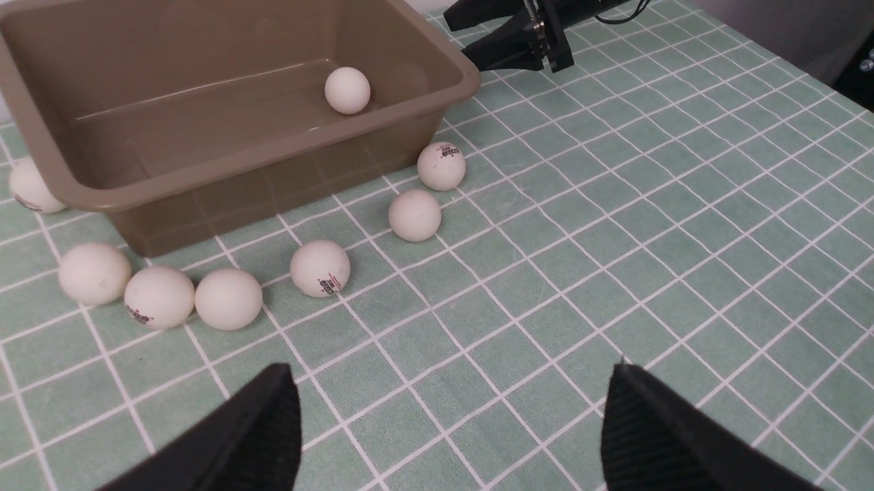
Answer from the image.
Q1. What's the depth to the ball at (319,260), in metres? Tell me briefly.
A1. Looks like 0.42 m.

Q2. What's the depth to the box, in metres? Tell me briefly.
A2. Looks like 0.52 m.

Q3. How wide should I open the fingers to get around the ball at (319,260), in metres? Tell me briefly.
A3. 0.04 m or so.

